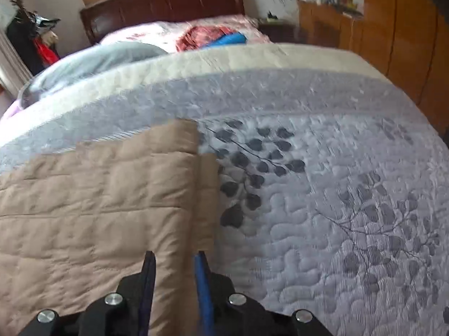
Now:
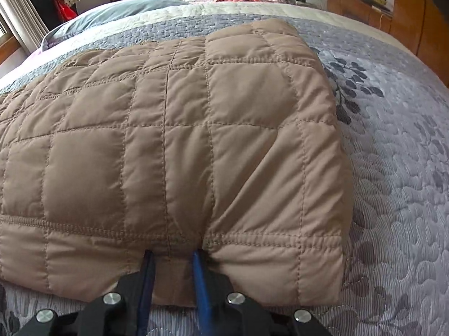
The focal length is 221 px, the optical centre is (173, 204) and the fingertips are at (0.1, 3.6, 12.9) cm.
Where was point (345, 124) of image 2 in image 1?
[235, 228]
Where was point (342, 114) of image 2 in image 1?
[237, 215]
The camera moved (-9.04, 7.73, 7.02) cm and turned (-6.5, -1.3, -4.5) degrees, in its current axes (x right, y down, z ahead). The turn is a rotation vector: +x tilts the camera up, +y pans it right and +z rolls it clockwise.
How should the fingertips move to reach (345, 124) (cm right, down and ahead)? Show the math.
Same point in image 1: (235, 228)
Lens distortion: too large to triangulate
Depth by eye ≈ 14.4 cm
Right of the camera ≈ 15.5 cm
Down from the camera ≈ -7.3 cm
From the fingertips = (right, down, depth) - fingertips = (15.5, -7.3, 14.4) - (0.1, 3.6, 12.9) = (15.4, -10.9, 1.5) cm
Is that point where the fingertips would close? no
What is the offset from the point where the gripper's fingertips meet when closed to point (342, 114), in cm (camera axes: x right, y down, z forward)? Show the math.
Same point in image 1: (237, 215)
Lens distortion: too large to triangulate
Depth by eye ≈ 14.9 cm
Right of the camera ≈ 15.8 cm
Down from the camera ≈ -8.5 cm
From the fingertips = (right, down, depth) - fingertips = (15.8, -8.5, 14.9) - (0.1, 3.6, 12.9) = (15.7, -12.1, 2.0) cm
Is that point where the fingertips would close? no
